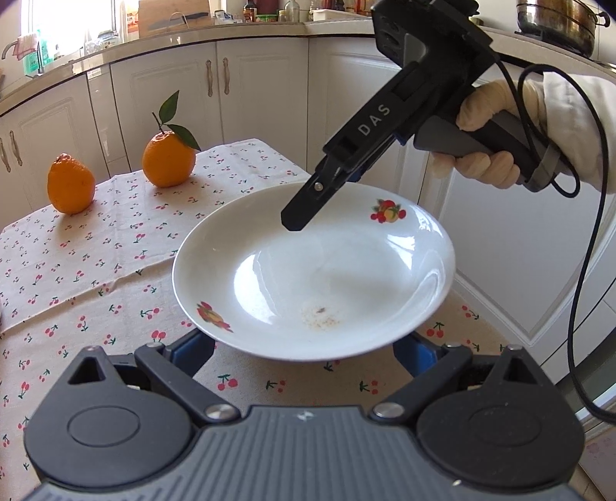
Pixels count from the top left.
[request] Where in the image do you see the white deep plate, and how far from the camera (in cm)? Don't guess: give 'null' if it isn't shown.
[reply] (314, 270), 18.5 centimeters
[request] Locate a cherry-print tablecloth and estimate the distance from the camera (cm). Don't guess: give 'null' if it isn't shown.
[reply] (96, 270), 24.7 centimeters
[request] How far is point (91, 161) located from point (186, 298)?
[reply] Around 102.0 centimeters
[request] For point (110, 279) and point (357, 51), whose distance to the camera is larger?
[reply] Point (357, 51)
